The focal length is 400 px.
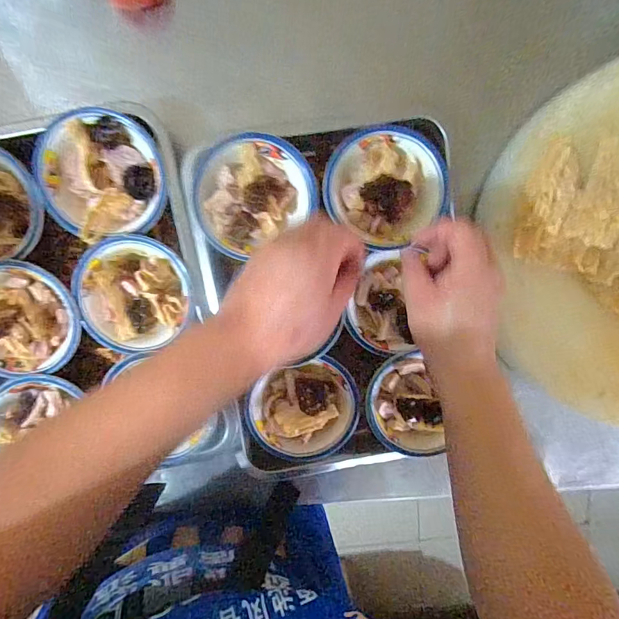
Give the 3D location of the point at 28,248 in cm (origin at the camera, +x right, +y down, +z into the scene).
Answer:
(-29.4, -6.3, 42.0)

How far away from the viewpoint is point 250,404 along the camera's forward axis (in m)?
0.46

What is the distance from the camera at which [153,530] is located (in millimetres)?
463

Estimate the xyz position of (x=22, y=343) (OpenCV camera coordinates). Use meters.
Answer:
(-0.312, 0.036, 0.435)

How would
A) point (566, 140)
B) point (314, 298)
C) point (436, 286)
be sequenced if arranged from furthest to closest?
point (566, 140) > point (436, 286) > point (314, 298)

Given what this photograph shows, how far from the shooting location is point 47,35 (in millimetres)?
430

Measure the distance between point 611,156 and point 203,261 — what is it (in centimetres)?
43.0

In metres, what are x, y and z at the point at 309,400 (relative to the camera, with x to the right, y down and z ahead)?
(0.000, 0.103, 0.456)

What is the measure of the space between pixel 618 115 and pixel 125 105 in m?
0.49

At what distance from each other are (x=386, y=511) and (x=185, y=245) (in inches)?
26.33

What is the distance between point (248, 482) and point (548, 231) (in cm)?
44.9

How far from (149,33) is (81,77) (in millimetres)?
88

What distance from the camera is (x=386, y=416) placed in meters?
0.47

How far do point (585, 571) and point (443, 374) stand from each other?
17.4 centimetres

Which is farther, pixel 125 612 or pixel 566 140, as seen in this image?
pixel 566 140

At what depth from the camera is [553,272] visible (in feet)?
1.38

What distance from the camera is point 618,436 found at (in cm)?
52.1

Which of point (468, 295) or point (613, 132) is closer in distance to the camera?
point (468, 295)

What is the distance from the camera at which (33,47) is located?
1.414ft

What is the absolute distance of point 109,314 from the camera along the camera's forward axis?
436 mm

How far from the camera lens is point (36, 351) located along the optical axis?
44.4cm

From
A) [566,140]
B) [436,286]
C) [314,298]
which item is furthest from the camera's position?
[566,140]

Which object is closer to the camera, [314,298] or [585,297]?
[314,298]
